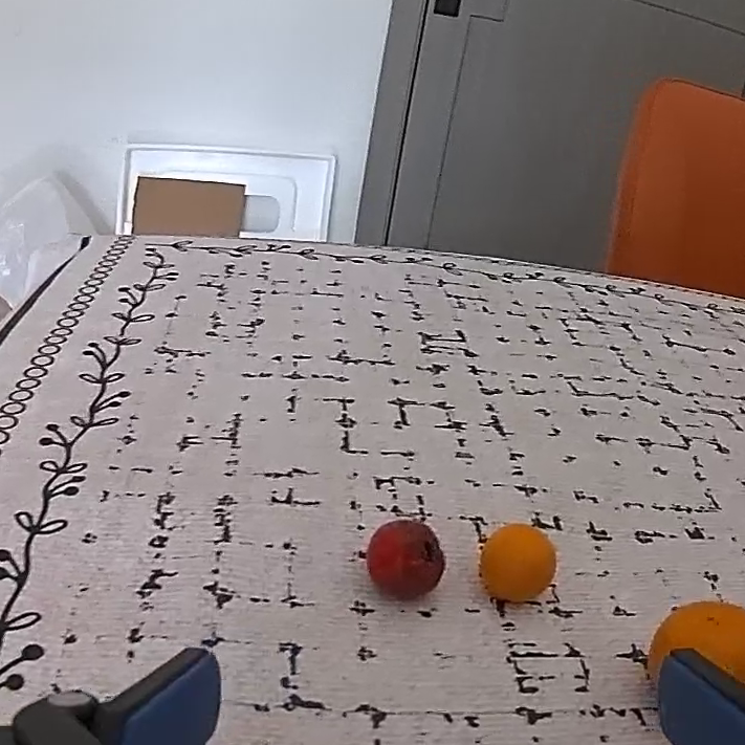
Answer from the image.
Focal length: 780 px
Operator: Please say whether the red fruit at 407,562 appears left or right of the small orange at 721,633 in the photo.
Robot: left
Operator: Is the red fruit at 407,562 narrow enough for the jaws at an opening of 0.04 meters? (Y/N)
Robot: Y
